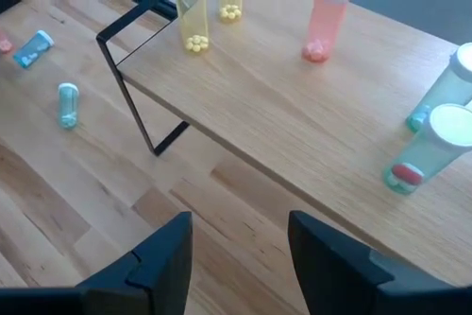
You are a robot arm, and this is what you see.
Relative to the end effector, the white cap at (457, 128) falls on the right.
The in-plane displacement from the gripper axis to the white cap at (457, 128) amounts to 0.108 m to the right and 0.023 m up.
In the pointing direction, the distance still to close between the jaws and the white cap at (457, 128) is 0.052 m.
